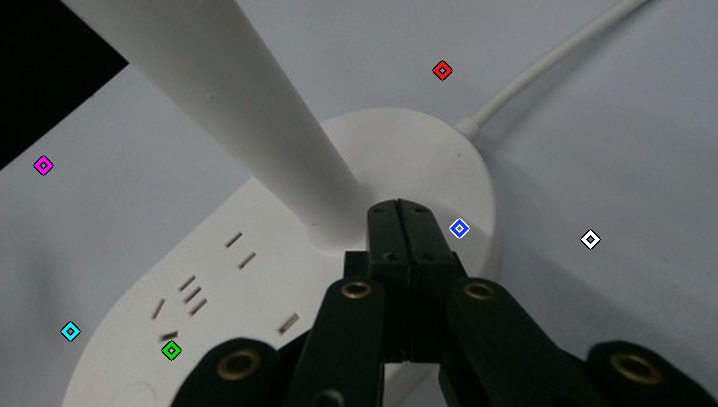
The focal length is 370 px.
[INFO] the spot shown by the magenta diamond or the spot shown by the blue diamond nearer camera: spot shown by the blue diamond
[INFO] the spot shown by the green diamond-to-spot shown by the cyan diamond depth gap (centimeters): 6.8
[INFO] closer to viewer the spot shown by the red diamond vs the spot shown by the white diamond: spot shown by the white diamond
